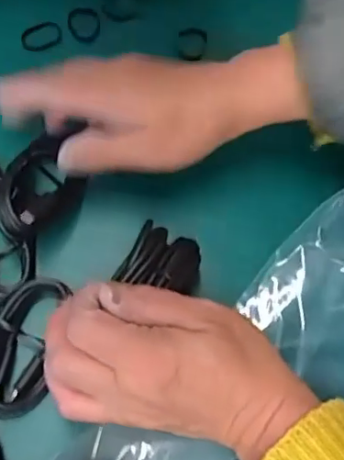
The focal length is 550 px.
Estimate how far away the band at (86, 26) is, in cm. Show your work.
Endpoints: (84, 7), (84, 43)
True size ≈ 2.6 cm
Size in the image = 43 − 7 = 36 px
Distance = focal length × true size / size in the image = 550 × 2.6 / 36 = 39.7 cm
